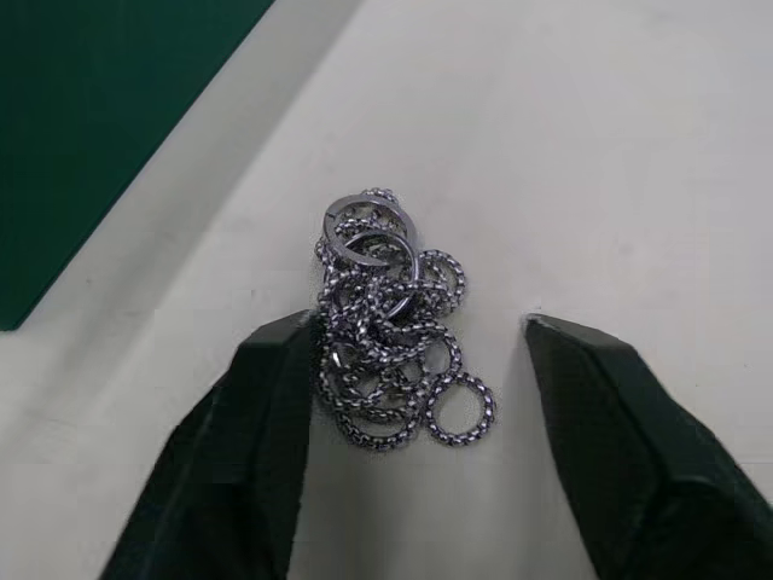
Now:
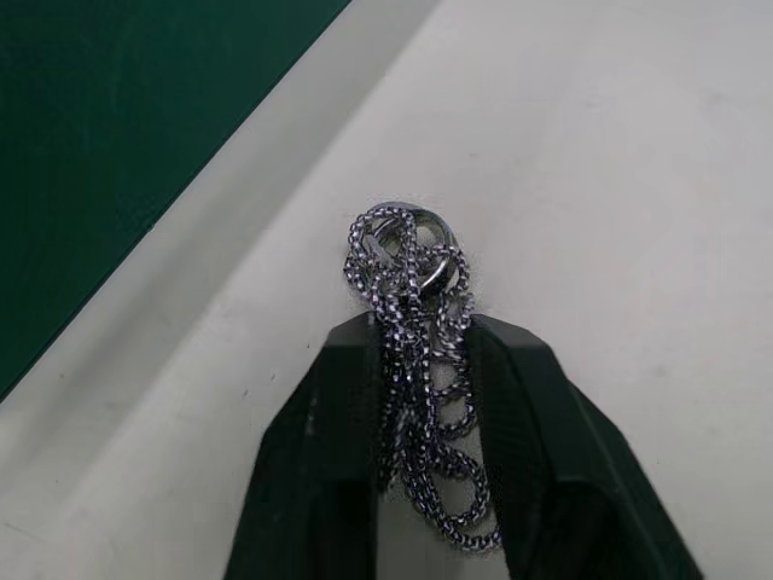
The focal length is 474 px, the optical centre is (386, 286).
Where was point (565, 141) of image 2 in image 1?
[525, 60]
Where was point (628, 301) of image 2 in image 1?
[592, 191]
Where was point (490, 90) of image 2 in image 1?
[452, 20]
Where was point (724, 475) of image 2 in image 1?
[685, 327]
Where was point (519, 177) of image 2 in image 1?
[485, 93]
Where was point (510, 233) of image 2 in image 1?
[480, 141]
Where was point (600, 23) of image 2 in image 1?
out of view
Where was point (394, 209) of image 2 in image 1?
moved
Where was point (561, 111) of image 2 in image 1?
[518, 35]
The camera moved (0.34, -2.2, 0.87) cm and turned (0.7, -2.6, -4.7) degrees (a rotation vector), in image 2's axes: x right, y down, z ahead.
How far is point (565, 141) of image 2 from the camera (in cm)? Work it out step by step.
Same point in image 1: (525, 60)
Lens distortion: small
Without the rotation = (525, 60) rotated by (-0.7, 2.6, 4.7) degrees = (566, 77)
Parallax in y = 77 - 141 = -64 px
Pixels from centre = 77 - 286 = -209 px
Depth = (focal length × move down - pixels from centre × move ahead) / parallax = (474 × (-2.2) - (-209) × 0.87) / (-64) = (-1042.8 - (-181.83)) / (-64) = -860.97 / (-64) = 13.5 cm
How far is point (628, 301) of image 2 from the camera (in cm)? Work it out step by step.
Same point in image 1: (592, 191)
Lens distortion: small
Without the rotation = (592, 191) rotated by (-0.7, 2.6, 4.7) degrees = (625, 213)
Parallax in y = 213 - 301 = -88 px
Pixels from centre = 213 - 286 = -73 px
Depth = (focal length × move down - pixels from centre × move ahead) / parallax = (474 × (-2.2) - (-73) × 0.87) / (-88) = (-1042.8 - (-63.51)) / (-88) = -979.29 / (-88) = 11.1 cm
